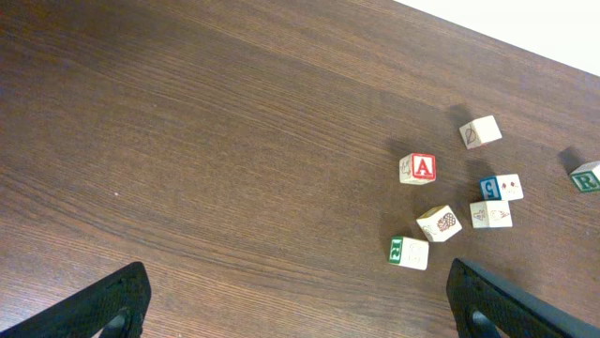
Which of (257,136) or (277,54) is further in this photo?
(277,54)

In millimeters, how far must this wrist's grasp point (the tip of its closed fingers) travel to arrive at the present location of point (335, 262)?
259

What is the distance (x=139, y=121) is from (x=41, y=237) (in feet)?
0.49

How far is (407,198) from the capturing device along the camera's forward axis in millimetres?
375

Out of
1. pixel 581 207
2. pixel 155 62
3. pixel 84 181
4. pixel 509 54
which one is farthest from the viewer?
pixel 509 54

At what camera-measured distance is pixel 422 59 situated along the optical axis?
431mm

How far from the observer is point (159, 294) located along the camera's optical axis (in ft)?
1.01

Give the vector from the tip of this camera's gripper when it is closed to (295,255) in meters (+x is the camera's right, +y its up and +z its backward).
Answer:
(-0.005, -0.061, -0.242)

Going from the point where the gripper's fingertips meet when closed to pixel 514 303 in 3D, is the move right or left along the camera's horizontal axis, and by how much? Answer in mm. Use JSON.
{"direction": "right", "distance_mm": 50}

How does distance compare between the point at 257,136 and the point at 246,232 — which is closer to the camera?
the point at 246,232

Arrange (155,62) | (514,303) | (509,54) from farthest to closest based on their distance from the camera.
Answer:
(509,54), (155,62), (514,303)

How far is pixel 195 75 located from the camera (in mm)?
372

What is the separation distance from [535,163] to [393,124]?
21.2 centimetres

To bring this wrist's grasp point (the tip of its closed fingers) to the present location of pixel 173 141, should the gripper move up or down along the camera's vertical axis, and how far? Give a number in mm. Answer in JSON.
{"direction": "up", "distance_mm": 66}

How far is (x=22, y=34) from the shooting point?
1.150 feet

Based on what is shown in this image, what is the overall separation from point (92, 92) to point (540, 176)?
582mm

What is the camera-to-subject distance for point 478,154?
0.41m

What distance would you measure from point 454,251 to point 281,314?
0.22 metres

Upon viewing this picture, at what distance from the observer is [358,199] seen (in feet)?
1.20

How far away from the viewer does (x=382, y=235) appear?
0.36 m

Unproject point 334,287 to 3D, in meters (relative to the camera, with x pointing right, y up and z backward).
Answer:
(0.037, -0.130, -0.335)

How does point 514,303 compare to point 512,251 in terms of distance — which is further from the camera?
point 512,251

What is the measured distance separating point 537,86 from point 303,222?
1.349ft

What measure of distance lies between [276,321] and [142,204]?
18.9cm

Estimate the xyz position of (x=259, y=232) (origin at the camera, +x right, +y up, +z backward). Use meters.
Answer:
(-0.046, -0.069, -0.337)

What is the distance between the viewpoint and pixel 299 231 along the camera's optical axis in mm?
345

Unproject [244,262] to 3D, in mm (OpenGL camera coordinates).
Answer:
(-61, -99, -327)
